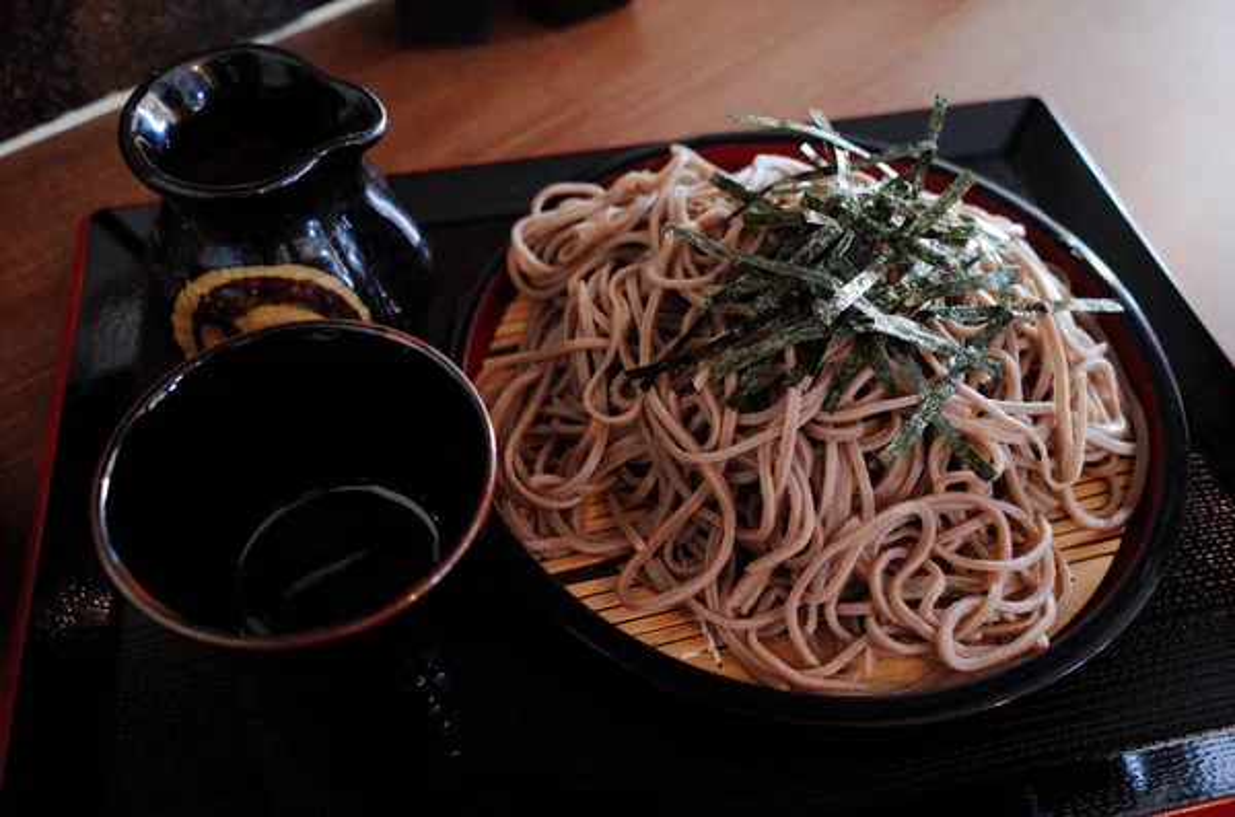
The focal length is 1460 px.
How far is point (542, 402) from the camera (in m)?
0.45
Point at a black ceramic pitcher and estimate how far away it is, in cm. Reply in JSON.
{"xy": [268, 198], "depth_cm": 38.5}
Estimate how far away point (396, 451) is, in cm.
40.0
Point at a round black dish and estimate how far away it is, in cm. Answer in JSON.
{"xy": [982, 690], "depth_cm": 37.4}
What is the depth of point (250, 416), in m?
0.39
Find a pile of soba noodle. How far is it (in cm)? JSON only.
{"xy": [793, 462], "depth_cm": 41.0}
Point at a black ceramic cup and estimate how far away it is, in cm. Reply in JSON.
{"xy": [297, 486], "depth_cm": 40.6}
